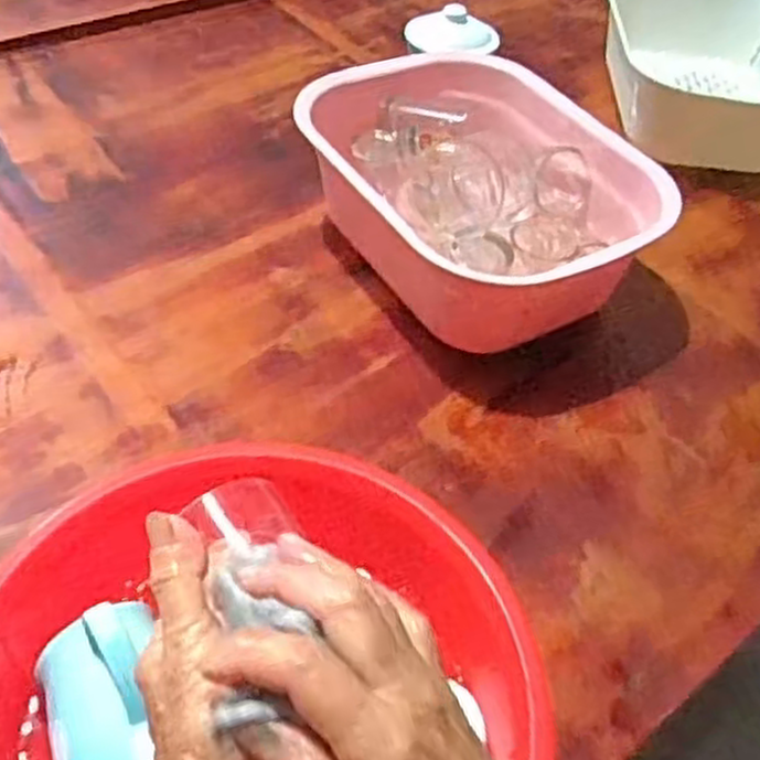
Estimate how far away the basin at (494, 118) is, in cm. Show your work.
Edge pixels: (346, 68), (593, 313)
Actual size ≈ 29.0 cm
Apparent size = √((593 - 346)² + (313 - 68)²) = 348 px
Focal length ≈ 880 px
Distance from the camera = focal length · actual size / apparent size = 880 · 29.0 / 348 = 73.3 cm
